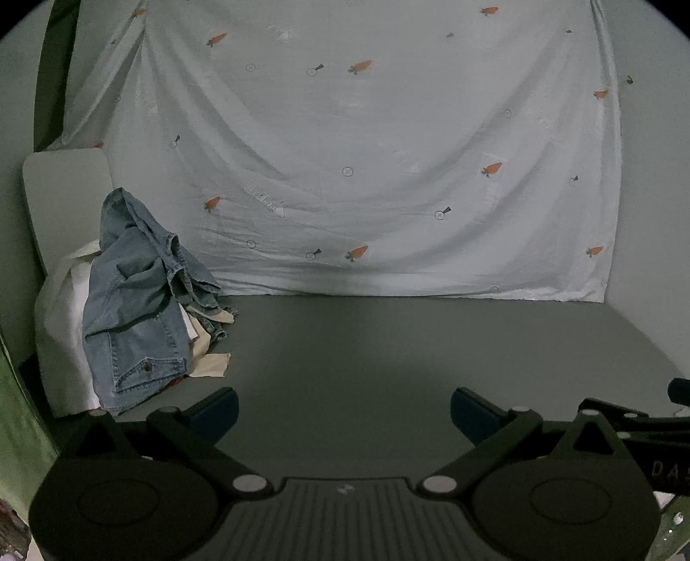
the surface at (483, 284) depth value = 94.2cm
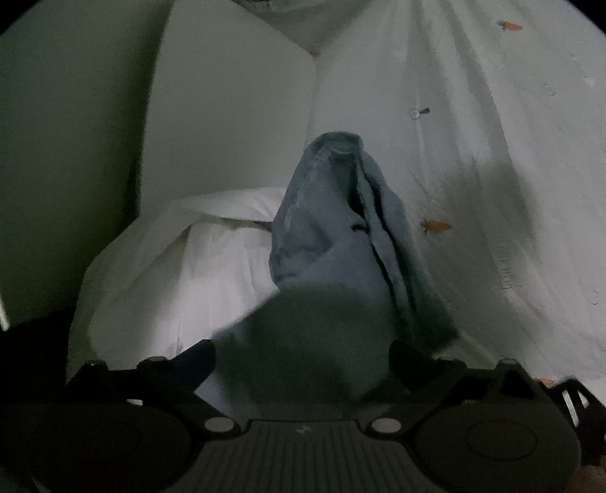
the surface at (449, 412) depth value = 6.1cm
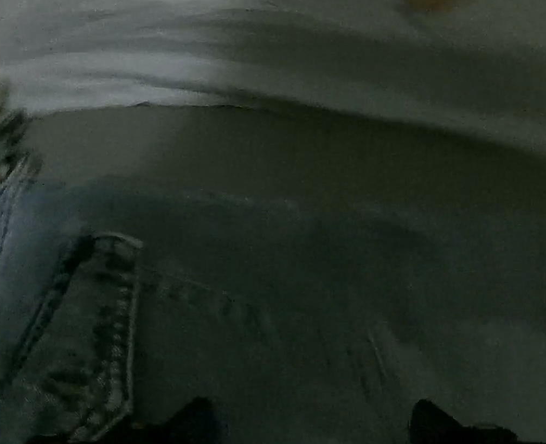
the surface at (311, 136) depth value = 34.9cm
